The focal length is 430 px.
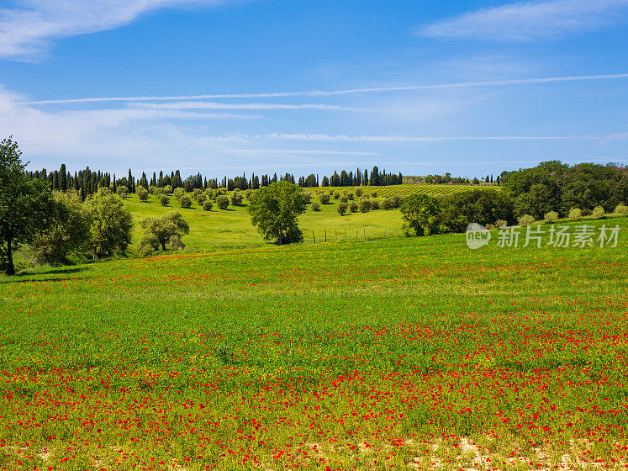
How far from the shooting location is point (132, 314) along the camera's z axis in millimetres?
23016

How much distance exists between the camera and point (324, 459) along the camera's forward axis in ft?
28.9

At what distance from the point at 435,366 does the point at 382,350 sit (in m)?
1.95

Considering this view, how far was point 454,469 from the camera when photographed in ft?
27.7

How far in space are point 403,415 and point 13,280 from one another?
46.7 metres

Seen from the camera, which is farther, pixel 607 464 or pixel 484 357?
pixel 484 357

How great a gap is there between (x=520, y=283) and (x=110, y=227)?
6850 cm

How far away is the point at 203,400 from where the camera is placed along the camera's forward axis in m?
11.9

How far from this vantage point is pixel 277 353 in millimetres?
15091

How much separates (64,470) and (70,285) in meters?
33.9

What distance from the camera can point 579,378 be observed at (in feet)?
40.8

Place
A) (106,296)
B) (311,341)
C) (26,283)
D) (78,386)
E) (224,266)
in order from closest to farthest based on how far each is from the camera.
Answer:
(78,386) < (311,341) < (106,296) < (26,283) < (224,266)

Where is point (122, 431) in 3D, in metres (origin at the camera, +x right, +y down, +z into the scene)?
(-4.56, 4.68, 10.30)

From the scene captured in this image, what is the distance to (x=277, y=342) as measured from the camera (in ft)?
54.3

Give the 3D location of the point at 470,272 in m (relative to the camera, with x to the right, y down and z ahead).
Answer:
(13.72, 3.30, 37.77)

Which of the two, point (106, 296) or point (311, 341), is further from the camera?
point (106, 296)

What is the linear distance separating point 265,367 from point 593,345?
36.9ft

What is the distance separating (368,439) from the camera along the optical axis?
973 centimetres

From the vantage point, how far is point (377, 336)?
54.9 feet

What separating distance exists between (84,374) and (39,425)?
10.9 ft

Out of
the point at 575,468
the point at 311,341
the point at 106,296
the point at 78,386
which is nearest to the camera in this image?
the point at 575,468

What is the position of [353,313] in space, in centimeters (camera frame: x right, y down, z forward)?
(198, 391, 2163)

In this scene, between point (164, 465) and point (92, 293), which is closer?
point (164, 465)
